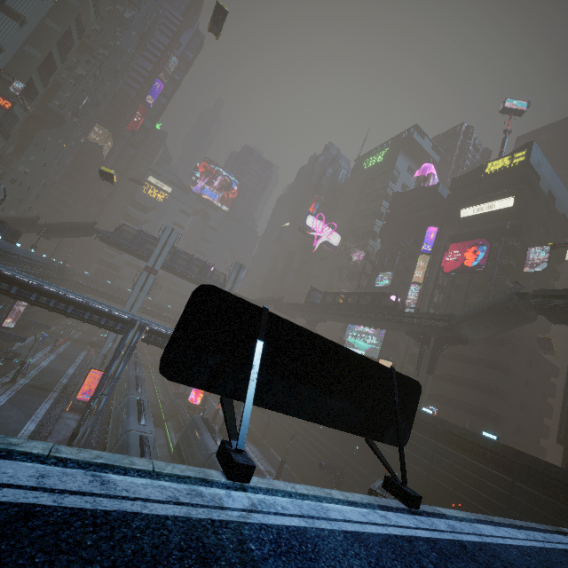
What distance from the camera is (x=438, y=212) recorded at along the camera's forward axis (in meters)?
55.3

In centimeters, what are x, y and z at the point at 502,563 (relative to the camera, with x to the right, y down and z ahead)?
(422, 539, 548)

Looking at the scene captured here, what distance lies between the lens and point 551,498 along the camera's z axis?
19.2 meters

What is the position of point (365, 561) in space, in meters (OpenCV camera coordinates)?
(1.09, 3.71, 3.80)

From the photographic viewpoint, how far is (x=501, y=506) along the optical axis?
2072 cm

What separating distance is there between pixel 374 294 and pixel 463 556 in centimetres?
3813

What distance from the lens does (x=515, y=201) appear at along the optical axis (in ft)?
134

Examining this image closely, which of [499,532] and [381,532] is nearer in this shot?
[381,532]

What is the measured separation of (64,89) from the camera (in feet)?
195

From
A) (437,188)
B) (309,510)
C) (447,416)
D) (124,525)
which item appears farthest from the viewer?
(437,188)

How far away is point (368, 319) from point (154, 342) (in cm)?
2836

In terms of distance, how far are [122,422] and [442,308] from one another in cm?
4489

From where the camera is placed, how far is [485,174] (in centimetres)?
4725

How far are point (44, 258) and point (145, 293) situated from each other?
14209mm

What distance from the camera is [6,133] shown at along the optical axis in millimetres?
47406

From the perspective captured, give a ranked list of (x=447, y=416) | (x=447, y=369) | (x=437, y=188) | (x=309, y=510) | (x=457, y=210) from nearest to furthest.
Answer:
(x=309, y=510), (x=447, y=416), (x=447, y=369), (x=457, y=210), (x=437, y=188)

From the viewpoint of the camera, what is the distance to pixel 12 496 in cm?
263

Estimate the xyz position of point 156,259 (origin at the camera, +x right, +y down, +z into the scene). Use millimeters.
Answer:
(-21973, -4211, 49000)

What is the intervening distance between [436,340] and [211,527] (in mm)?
36589

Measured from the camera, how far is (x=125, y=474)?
3.64 metres

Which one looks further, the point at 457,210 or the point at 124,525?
the point at 457,210

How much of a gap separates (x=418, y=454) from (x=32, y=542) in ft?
105

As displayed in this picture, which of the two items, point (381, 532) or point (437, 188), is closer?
point (381, 532)
